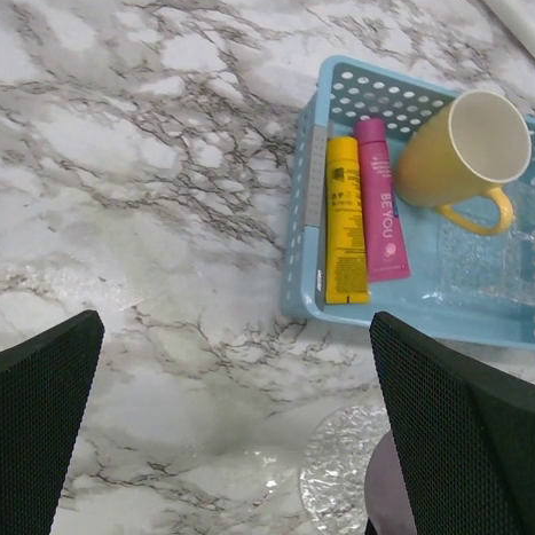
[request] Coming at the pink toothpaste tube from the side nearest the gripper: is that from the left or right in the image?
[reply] left
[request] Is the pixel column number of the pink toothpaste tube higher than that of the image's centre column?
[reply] yes
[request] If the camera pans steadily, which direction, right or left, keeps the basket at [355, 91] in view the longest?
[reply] right
